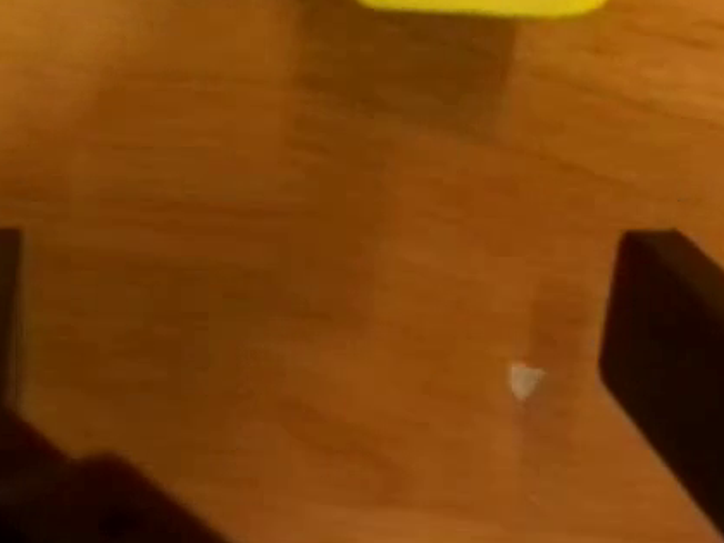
Find the distance between point (266, 386) and point (457, 343).
a) 9 mm
b) 17 mm
c) 30 mm
c) 30 mm
Estimate depth: point (202, 418).
a) 197 mm
b) 405 mm
c) 833 mm
a) 197 mm
how far is it point (202, 418) to point (204, 457)
I need it in millimetres.
7 mm.
depth from camera for point (24, 524)
a) 52 mm
b) 90 mm
b) 90 mm
